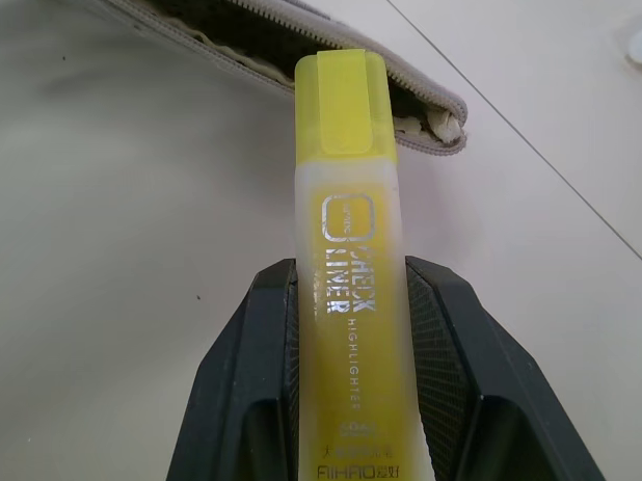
Q1. I'd like to know how much farther point (402, 11) is than point (425, 418) from where the camera is.
A1. 20.7 cm.

Q2. Is point (385, 161) in front of point (296, 368), as seen from the camera?
A2. No.

Q3. If I'm looking through this camera, how far away is point (404, 363)?
A3. 8.1 cm.

Q4. Could you tell me how far apart point (367, 299) and point (350, 113) really are?
A4. 4.5 cm.

